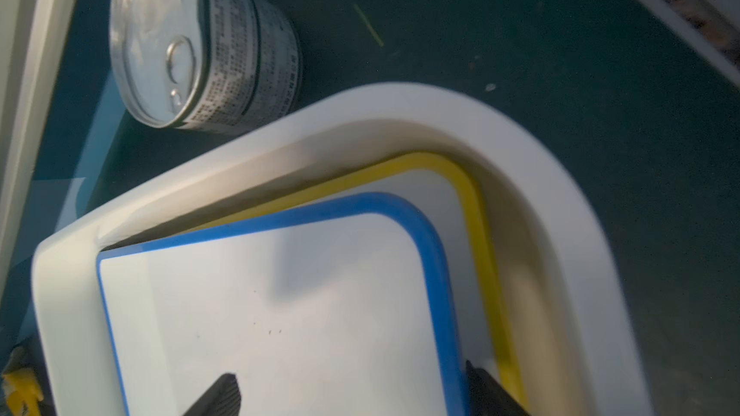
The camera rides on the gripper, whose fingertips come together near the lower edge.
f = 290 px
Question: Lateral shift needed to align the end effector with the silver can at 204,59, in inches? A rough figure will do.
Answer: Just about 2 in left.

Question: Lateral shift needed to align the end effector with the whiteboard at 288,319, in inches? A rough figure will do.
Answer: Just about 1 in left.

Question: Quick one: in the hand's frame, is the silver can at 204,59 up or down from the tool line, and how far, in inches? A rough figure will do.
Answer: Shift 4 in up.

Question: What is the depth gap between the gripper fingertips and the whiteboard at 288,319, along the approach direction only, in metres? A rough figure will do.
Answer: Approximately 0.03 m.

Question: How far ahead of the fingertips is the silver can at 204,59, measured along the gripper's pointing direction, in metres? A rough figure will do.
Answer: Still 0.07 m.

